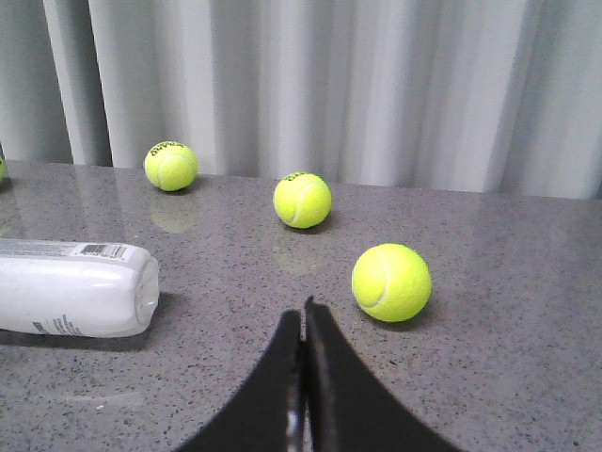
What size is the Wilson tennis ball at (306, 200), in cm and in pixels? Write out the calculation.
Actual size ≈ 6.8 cm
Opposite edges: (273, 200), (331, 200)
Size in the image = 331 − 273 = 58 px
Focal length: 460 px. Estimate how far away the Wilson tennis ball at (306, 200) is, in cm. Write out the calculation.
Distance = focal length × actual size / size in the image = 460 × 6.8 / 58 = 53.9 cm
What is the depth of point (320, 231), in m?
0.555
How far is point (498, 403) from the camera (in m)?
0.328
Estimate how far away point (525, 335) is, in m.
0.394
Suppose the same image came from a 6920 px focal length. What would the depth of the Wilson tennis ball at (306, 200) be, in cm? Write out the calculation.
Distance = focal length × actual size / size in the image = 6920 × 6.8 / 58 = 811.3 cm
